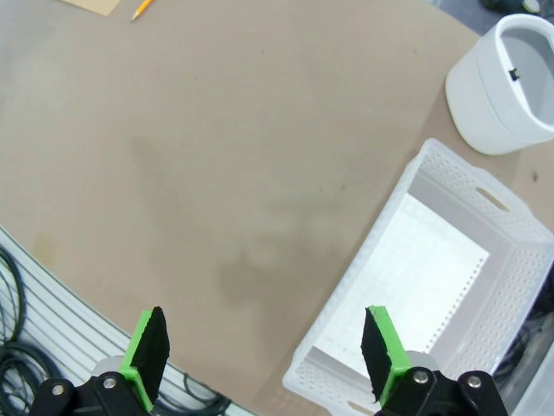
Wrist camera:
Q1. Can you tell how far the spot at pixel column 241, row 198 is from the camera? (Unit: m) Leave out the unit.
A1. 0.401

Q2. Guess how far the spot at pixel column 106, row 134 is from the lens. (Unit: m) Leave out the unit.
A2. 0.410

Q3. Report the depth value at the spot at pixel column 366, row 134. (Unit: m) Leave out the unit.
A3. 0.400

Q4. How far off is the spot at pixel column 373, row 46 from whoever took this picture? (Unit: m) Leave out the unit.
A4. 0.406

